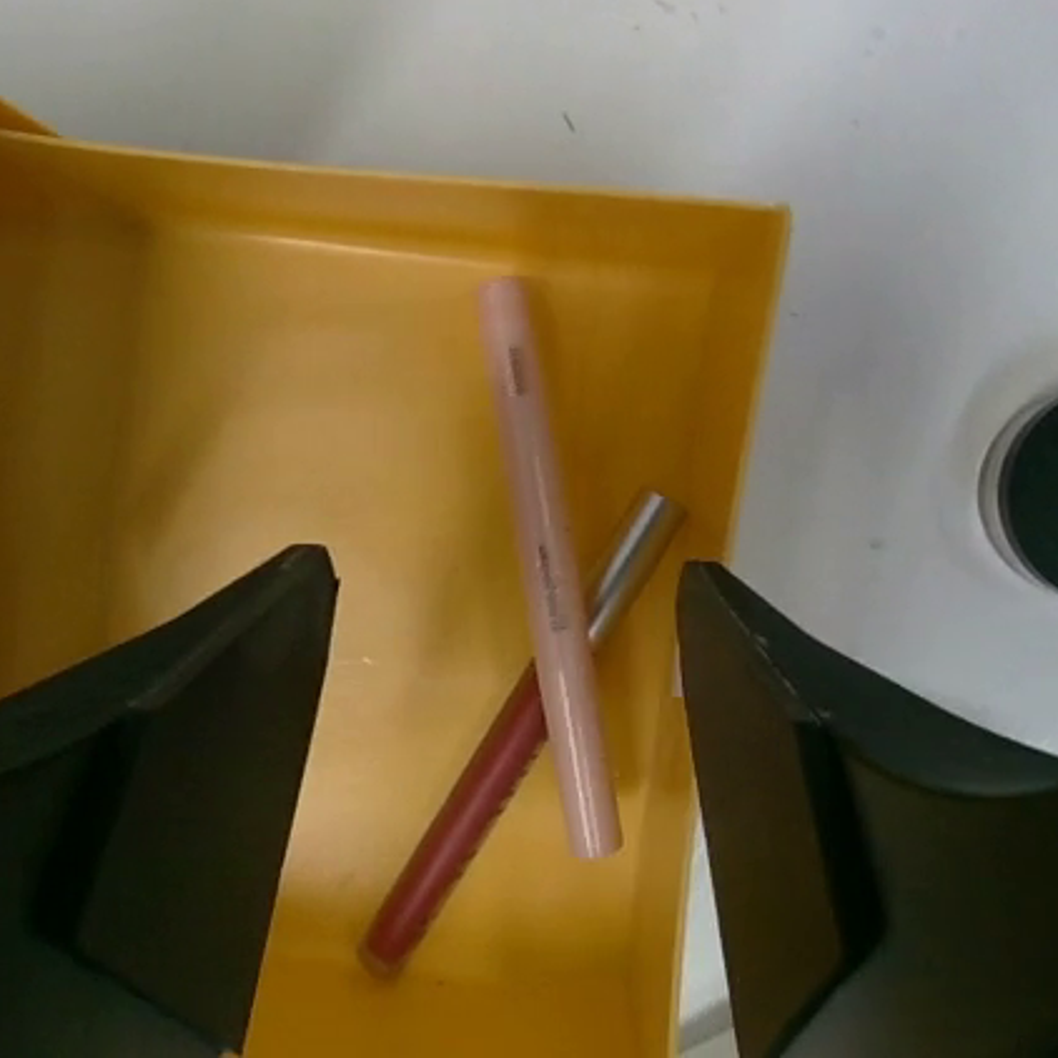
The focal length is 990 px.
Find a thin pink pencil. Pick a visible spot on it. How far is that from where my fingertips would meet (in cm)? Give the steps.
Where the fingertips would meet: pixel (498, 575), depth ≈ 14.9 cm
Thin pink pencil: pixel (557, 620), depth ≈ 22.9 cm
Forward = object depth − fingertip depth = 22.9 − 14.9 = 8.0 cm
Right of the fingertips ≈ 1.0 cm
Down from the fingertips ≈ 1.9 cm
Straight-line distance = √(forward² + right² + down²) = √(8.0² + 1.0² + 1.9²) = 8.3 cm
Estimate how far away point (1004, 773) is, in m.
0.069
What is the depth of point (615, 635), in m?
0.233
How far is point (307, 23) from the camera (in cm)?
31.8
